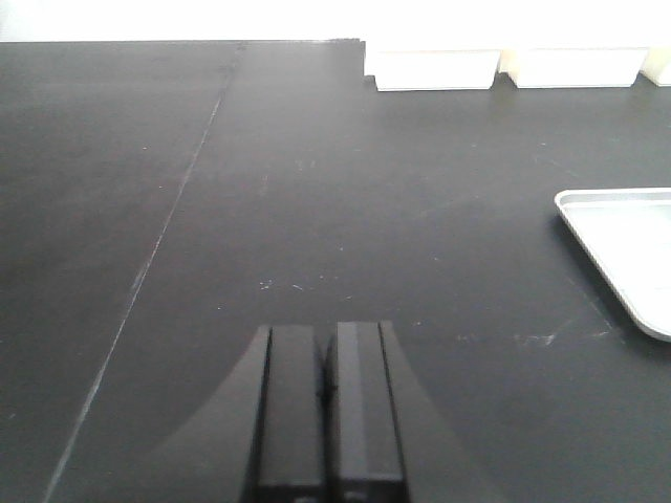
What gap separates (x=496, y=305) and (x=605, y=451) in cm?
9.8

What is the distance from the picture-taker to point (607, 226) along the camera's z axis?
37.1 cm

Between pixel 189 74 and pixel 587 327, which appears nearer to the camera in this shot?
pixel 587 327

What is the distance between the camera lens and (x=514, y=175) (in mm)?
441

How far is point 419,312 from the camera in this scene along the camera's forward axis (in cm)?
31.3

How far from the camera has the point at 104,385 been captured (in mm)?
276

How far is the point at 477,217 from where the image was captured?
1.289 ft

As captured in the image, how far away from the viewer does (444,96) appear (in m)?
0.578

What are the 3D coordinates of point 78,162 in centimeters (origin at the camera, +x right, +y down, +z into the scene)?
(-22.5, -6.1, 47.3)

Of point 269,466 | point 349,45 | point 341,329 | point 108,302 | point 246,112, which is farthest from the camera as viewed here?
point 349,45

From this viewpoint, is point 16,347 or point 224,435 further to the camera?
point 16,347

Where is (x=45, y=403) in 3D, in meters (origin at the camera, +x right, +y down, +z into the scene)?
(-0.143, 0.089, 0.267)

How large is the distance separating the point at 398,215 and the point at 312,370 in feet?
1.007

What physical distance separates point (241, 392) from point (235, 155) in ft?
1.341

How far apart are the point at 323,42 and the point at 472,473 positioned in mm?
746

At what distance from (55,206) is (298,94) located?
0.291 metres

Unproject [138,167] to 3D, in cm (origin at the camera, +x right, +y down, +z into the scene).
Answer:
(-16.8, -5.7, 46.6)

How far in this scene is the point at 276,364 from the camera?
10.0 centimetres

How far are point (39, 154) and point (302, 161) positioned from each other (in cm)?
24.8

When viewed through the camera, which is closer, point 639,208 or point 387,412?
point 387,412

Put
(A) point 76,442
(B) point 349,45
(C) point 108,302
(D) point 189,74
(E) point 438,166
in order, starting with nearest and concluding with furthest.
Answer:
(A) point 76,442 < (C) point 108,302 < (E) point 438,166 < (D) point 189,74 < (B) point 349,45

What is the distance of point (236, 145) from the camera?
1.634 feet

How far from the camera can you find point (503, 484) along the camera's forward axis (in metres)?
0.232
